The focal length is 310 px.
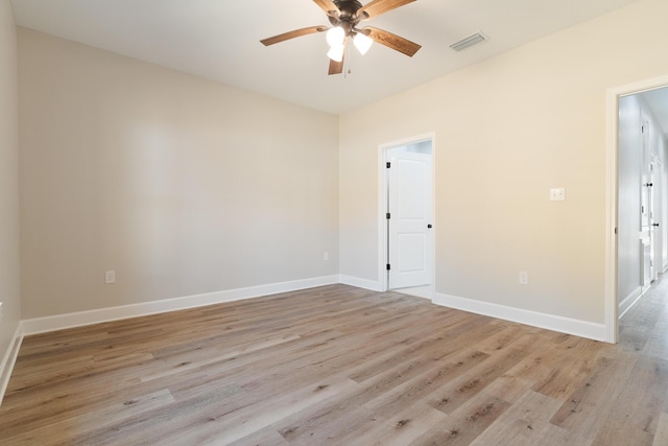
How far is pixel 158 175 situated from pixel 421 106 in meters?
3.21

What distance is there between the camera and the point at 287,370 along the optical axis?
2.12 m

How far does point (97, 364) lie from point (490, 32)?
13.6 ft

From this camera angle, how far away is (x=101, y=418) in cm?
160

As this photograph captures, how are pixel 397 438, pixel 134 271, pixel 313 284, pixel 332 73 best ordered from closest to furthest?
pixel 397 438, pixel 332 73, pixel 134 271, pixel 313 284

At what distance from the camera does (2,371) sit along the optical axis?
188cm

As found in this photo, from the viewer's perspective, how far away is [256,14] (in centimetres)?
252

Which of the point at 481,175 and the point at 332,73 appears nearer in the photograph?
the point at 332,73

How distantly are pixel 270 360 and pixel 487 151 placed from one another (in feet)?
9.60

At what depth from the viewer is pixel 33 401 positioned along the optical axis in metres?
1.75

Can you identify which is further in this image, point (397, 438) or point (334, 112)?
point (334, 112)

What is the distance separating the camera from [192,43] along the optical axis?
2969 millimetres

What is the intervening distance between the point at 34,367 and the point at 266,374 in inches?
64.0

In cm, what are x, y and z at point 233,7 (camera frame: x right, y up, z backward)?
(-79, 169, -246)

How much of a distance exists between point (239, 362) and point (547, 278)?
278cm

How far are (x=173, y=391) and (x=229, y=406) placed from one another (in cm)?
41

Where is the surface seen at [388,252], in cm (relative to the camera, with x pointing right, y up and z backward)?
(79, -42, -452)

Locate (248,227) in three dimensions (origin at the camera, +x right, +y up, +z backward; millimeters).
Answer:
(-1122, -55, -4121)

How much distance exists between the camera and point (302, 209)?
4.67 meters

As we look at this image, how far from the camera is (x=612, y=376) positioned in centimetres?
201

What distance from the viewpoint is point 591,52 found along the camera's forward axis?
2.63m

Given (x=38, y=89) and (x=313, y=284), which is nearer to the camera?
(x=38, y=89)

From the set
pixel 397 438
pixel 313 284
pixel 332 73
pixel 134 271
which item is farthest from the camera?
pixel 313 284
